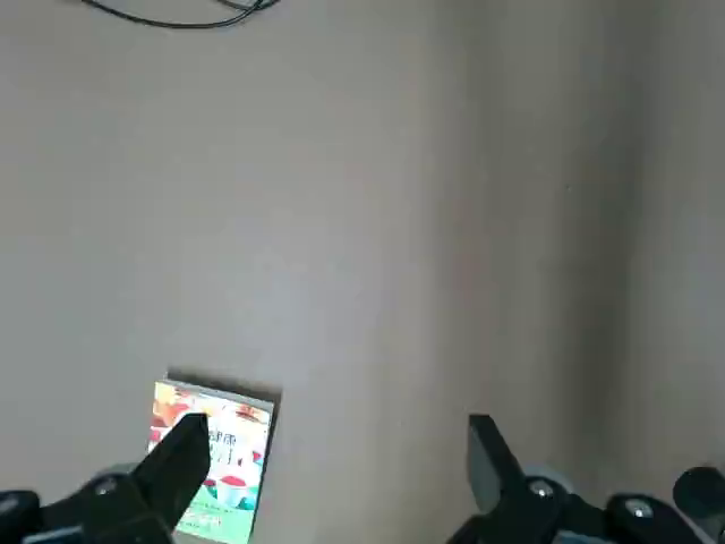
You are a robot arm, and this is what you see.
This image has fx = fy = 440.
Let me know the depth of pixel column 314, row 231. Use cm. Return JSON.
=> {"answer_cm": 61.6}
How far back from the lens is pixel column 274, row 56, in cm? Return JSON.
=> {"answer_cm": 58.7}
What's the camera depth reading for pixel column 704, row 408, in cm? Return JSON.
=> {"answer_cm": 63.5}
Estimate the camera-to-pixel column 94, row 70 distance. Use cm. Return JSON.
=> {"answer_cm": 59.5}
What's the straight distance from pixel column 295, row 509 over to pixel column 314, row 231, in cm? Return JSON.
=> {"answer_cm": 42.8}
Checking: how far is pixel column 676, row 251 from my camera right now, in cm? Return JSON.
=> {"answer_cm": 60.2}
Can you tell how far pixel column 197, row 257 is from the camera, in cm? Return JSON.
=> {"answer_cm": 62.4}
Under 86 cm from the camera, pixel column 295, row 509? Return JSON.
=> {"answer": true}
